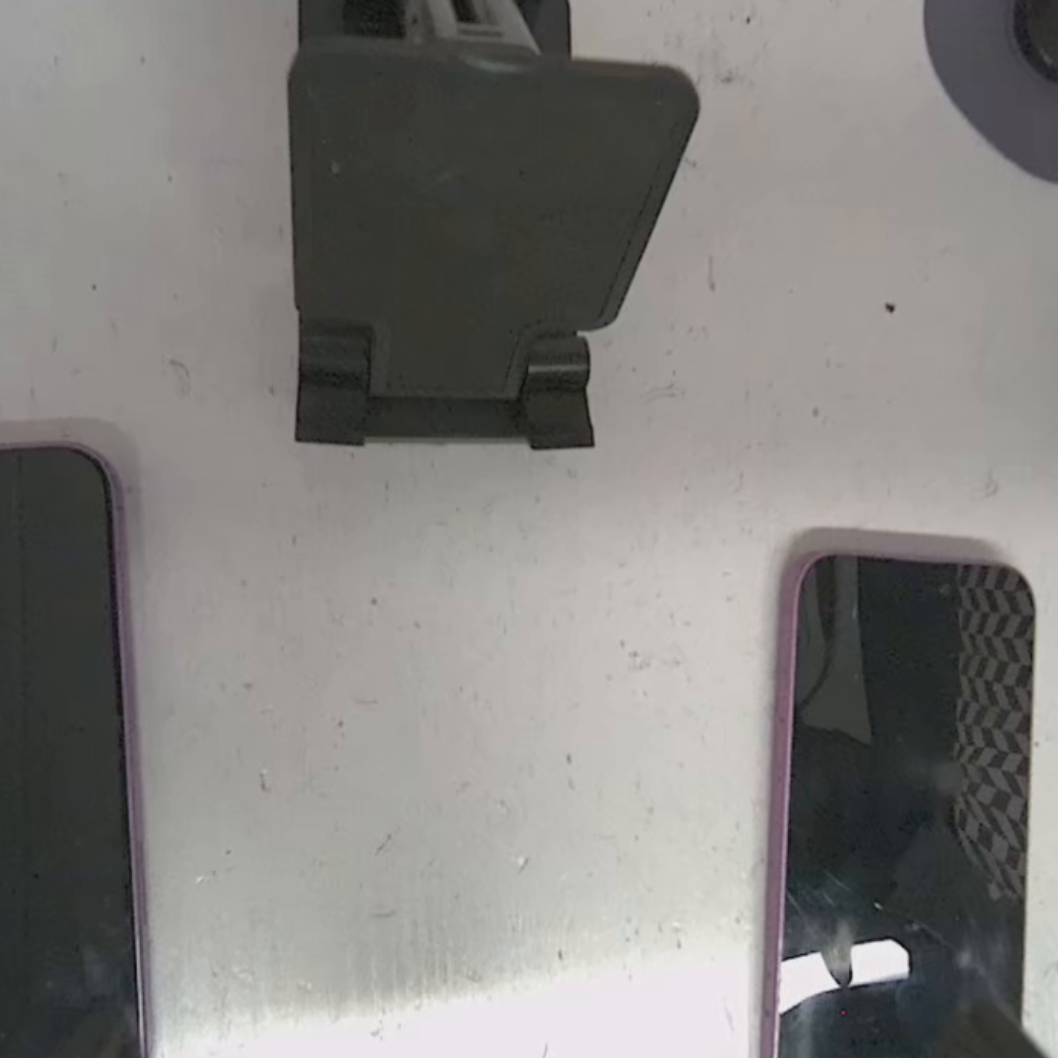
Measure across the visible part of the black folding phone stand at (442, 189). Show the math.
True size ≈ 7.0 cm
Edge pixels: (290, 186), (667, 195)
Size in the image = √((667 − 290)² + (195 − 186)²) = 377 px
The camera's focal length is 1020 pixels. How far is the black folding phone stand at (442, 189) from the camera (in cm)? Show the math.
Distance = focal length × true size / size in the image = 1020 × 7.0 / 377 = 18.9 cm
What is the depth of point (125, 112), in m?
0.26
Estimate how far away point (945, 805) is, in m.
0.28
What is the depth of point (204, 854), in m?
0.25
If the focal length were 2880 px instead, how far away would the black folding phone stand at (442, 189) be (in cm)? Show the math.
Distance = focal length × true size / size in the image = 2880 × 7.0 / 377 = 53.5 cm
